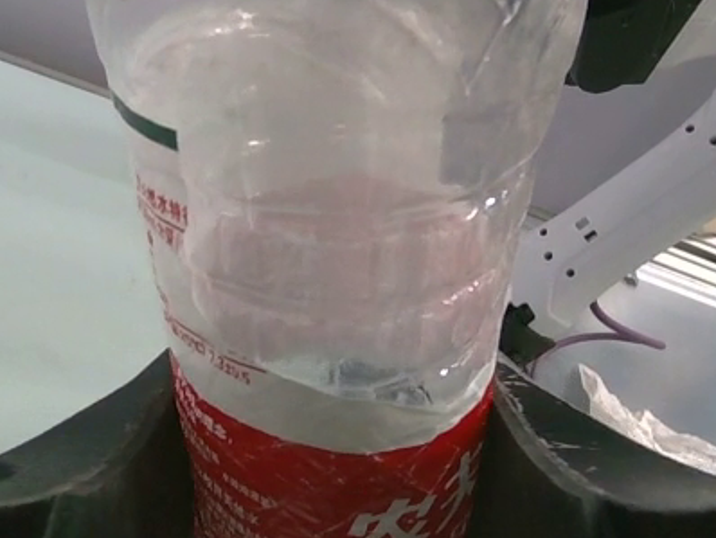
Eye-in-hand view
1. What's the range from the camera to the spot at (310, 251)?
7.6 cm
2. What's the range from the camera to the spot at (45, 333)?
49.4 cm
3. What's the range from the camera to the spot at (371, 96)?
7.0 cm
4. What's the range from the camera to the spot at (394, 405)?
8.7 cm
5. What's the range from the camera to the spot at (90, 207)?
58.2 cm
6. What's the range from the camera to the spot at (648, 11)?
25.0 cm
